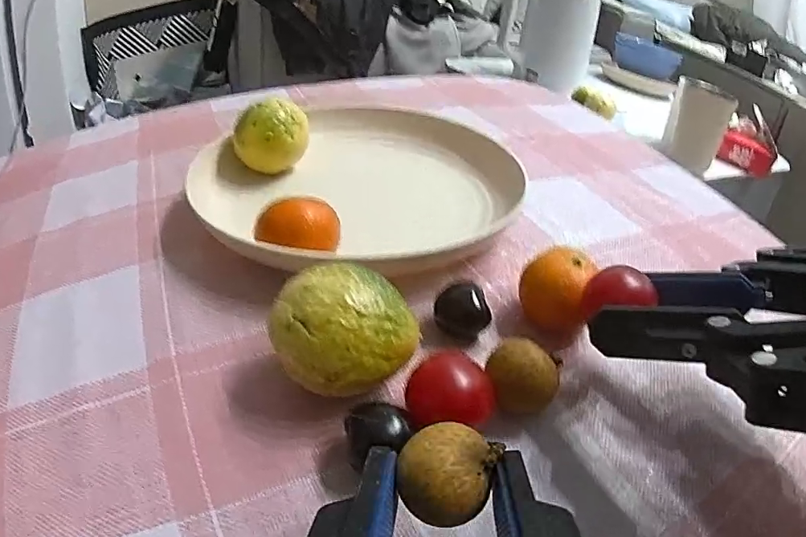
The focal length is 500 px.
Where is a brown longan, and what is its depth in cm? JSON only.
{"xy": [448, 483], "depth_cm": 11.3}
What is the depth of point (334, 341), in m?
0.156
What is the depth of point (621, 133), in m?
0.455
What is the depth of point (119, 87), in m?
1.291
